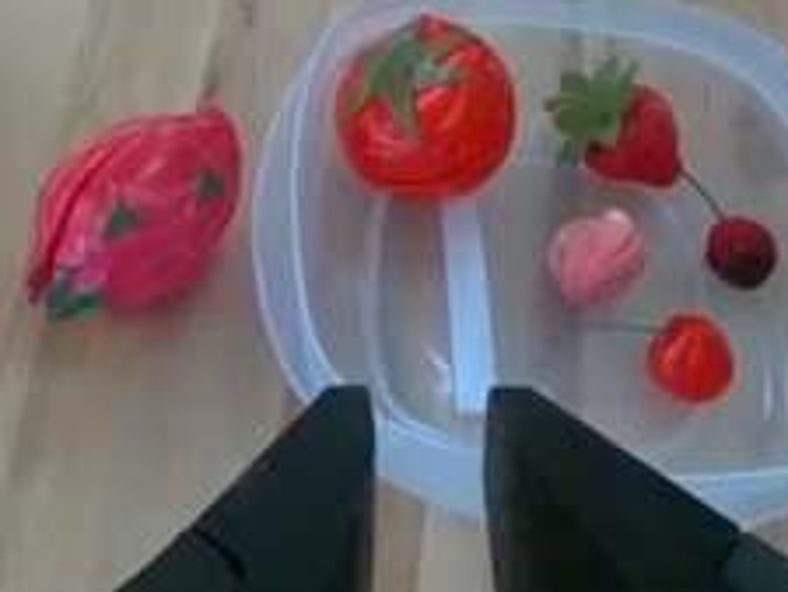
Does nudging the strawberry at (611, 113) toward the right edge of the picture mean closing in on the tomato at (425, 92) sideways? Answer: no
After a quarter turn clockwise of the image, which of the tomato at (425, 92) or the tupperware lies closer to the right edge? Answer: the tomato
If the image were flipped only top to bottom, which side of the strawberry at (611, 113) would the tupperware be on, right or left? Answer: left
